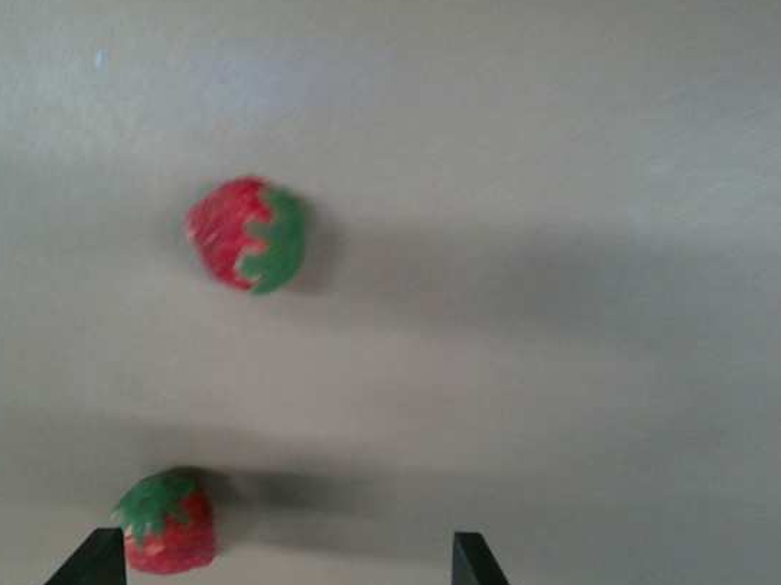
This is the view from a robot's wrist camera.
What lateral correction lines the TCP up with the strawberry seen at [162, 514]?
left: 1.7 in

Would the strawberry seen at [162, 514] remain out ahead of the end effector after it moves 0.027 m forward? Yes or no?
no

